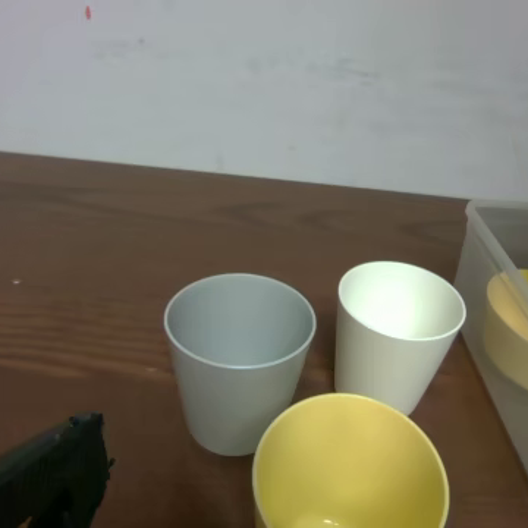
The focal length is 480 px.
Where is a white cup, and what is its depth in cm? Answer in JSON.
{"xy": [401, 305], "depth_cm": 32.1}
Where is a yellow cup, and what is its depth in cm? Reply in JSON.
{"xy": [348, 470], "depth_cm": 22.6}
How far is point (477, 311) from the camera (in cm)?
35.5
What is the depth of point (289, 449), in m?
0.208
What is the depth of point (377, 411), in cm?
21.2
